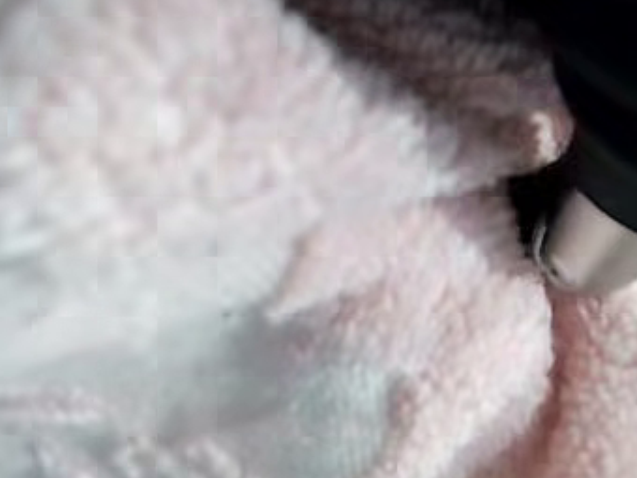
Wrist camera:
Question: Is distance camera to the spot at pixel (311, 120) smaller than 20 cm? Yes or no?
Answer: Yes.

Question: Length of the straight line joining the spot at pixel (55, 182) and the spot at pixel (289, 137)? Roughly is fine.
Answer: 4 cm.

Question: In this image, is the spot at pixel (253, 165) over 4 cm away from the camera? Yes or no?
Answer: Yes.

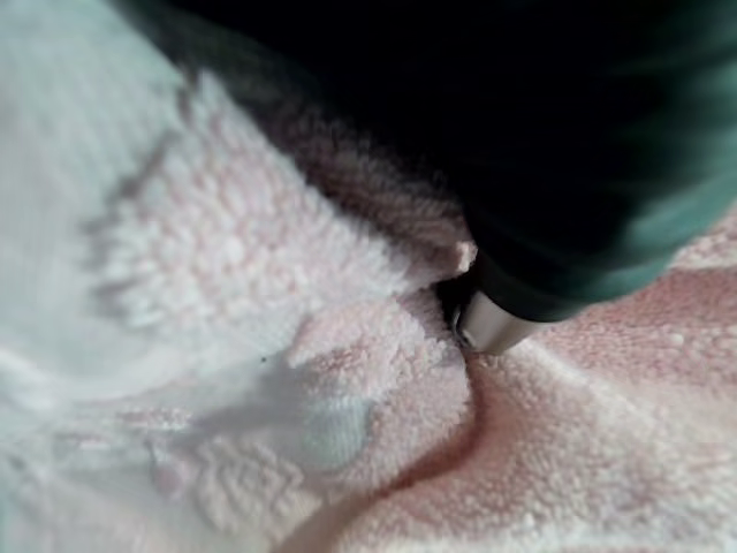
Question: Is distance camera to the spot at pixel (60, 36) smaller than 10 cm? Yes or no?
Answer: Yes.

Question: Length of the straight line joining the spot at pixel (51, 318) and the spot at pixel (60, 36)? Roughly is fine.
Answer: 6 cm.

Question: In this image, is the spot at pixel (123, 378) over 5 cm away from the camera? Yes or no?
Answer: Yes.

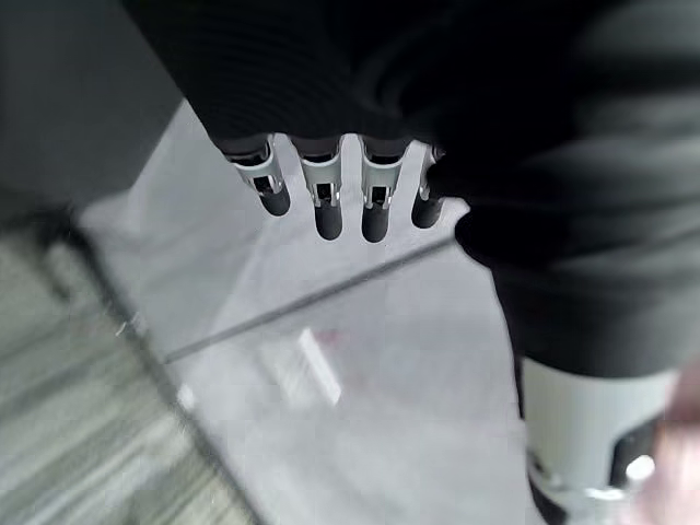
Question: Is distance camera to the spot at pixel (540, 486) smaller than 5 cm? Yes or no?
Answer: No.

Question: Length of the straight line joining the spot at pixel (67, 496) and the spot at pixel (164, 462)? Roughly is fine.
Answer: 13 cm.

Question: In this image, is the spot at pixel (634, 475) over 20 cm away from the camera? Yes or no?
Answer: No.

